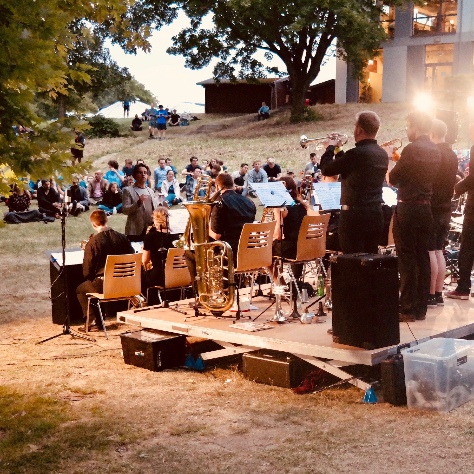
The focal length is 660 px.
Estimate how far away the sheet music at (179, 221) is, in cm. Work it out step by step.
Edge pixels: (179, 209), (179, 233)
Actual size ≈ 27.7 cm
Size in the image = 233 − 209 = 24 px
Depth = focal length × actual size ÷ size in the image = 660 × 27.7 ÷ 24 = 761.8 cm
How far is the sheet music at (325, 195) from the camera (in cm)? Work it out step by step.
Edge pixels: (313, 192), (341, 192)
Actual size ≈ 29.1 cm
Size in the image = 341 − 313 = 28 px
Depth = focal length × actual size ÷ size in the image = 660 × 29.1 ÷ 28 = 685.9 cm
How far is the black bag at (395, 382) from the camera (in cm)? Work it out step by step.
Edge pixels: (391, 354), (395, 405)
Actual size ≈ 36.8 cm
Size in the image = √((395 − 391)² + (405 − 354)²) = 51 px
Depth = focal length × actual size ÷ size in the image = 660 × 36.8 ÷ 51 = 476.2 cm
